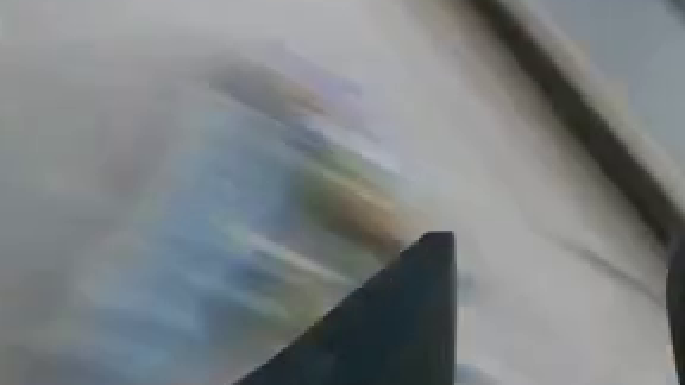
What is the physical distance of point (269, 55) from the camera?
388 millimetres

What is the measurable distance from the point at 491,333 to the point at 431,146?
97 mm

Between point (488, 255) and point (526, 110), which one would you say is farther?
point (526, 110)

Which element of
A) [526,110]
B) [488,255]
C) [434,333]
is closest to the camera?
[434,333]

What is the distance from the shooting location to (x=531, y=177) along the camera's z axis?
1.232 ft

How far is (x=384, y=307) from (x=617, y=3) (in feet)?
6.097

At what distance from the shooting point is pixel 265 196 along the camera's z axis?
13.69 inches

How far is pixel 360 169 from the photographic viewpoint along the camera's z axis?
1.189 feet

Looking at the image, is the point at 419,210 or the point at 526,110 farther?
the point at 526,110

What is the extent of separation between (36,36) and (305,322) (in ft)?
0.591

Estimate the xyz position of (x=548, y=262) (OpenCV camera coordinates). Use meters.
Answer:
(0.096, 0.033, 0.352)

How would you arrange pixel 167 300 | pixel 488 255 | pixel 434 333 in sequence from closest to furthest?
pixel 434 333
pixel 167 300
pixel 488 255

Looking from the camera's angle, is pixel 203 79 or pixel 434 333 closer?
pixel 434 333

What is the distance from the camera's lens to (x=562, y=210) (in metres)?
0.368

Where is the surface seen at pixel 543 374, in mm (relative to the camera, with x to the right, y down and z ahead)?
(85, 77, 324)

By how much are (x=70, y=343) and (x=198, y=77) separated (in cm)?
13.2

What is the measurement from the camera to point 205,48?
0.384 meters

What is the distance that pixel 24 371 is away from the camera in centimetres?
29.9

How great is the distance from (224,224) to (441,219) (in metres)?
0.094

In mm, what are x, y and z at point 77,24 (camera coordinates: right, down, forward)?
(-120, -78, 380)

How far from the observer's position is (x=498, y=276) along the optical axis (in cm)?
34.5

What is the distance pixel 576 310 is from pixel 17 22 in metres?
0.284

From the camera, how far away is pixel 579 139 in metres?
0.392
